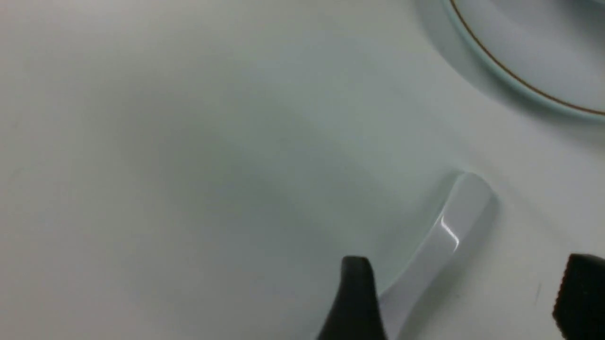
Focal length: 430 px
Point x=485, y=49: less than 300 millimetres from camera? Yes.
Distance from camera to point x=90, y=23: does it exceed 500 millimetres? No.
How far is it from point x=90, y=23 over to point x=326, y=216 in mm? 158
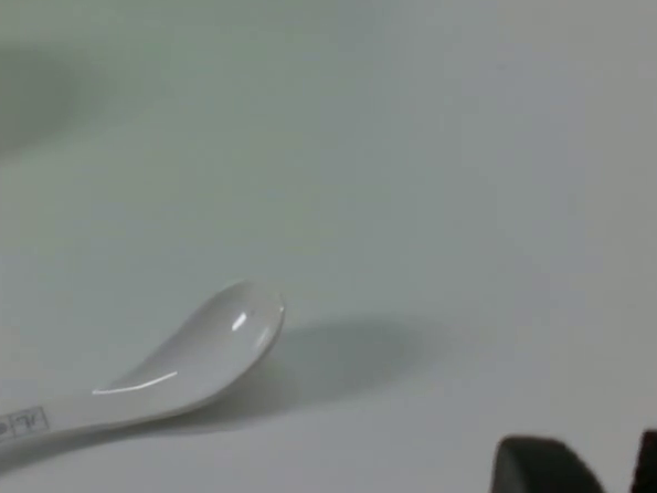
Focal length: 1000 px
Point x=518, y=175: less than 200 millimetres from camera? No.
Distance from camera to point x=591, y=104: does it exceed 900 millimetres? No.
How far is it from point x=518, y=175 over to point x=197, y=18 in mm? 227
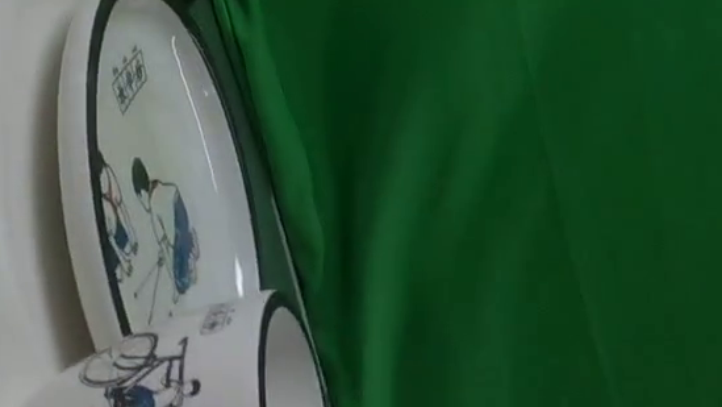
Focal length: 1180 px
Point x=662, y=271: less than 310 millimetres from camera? No.
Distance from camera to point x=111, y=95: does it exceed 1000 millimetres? No.
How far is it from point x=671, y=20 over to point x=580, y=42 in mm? 48
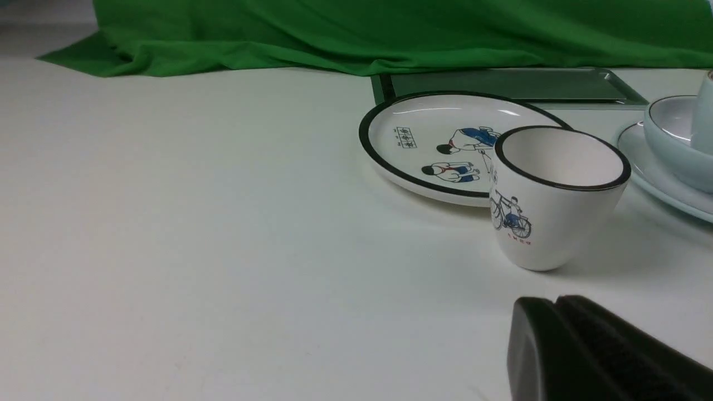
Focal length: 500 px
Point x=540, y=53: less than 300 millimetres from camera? No.
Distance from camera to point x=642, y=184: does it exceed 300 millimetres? Yes.
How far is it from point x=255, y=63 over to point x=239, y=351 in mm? 418
